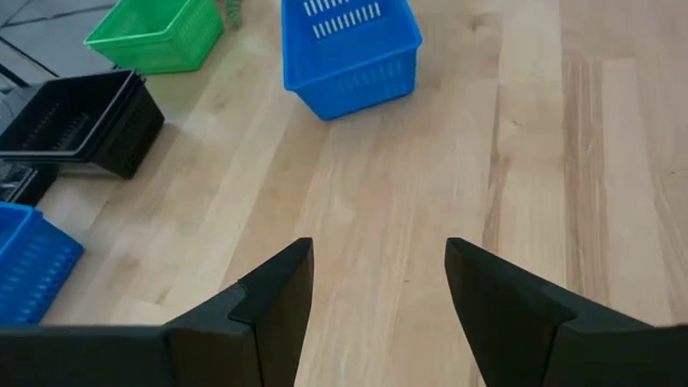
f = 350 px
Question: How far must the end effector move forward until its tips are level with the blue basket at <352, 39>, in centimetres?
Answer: 31.9 centimetres

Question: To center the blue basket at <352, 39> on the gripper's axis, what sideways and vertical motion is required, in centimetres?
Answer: left 0.6 centimetres and up 8.8 centimetres

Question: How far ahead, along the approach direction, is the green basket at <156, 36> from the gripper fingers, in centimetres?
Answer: 33.6 centimetres

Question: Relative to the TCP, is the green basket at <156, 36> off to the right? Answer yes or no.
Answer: no

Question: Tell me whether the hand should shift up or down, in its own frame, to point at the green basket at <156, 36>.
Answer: up

